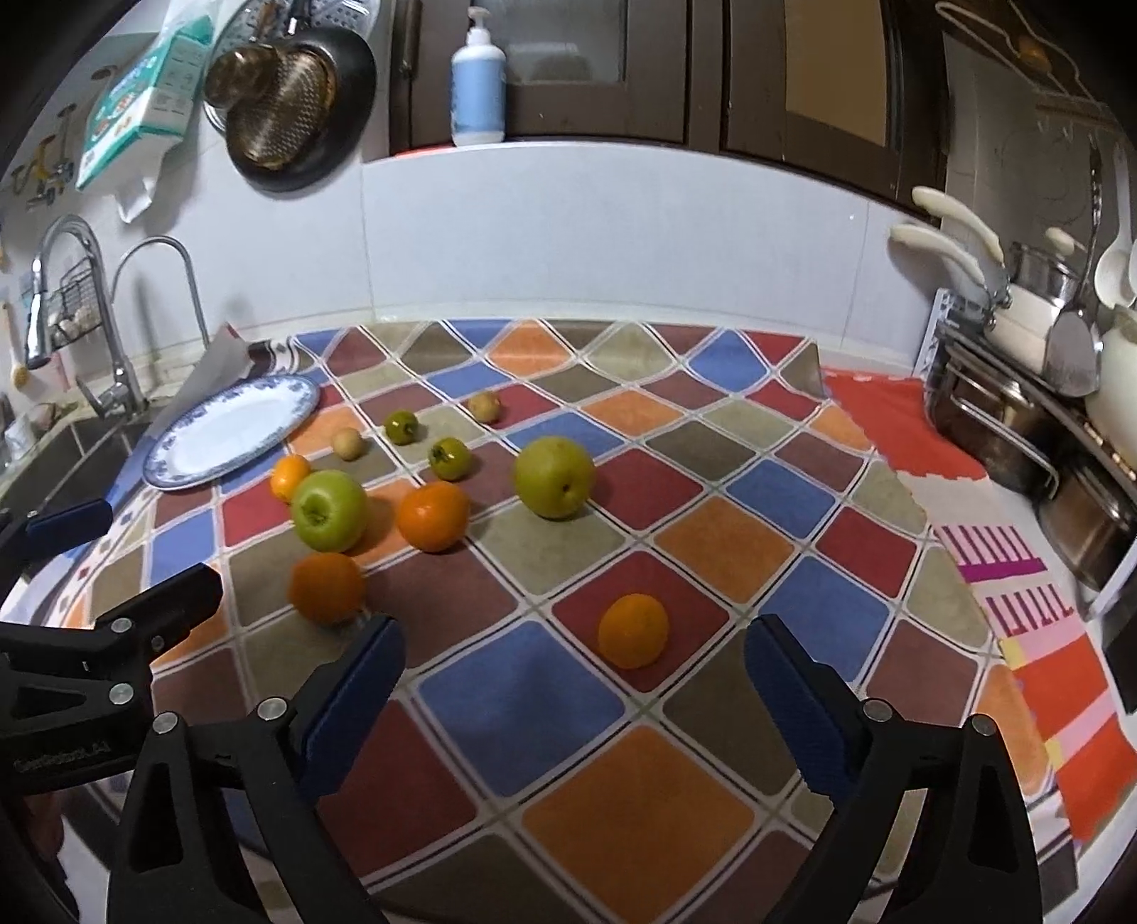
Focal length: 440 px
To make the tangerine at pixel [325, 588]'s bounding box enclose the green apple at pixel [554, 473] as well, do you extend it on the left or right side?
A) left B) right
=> B)
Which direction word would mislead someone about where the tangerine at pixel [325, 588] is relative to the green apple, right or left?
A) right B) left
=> A)
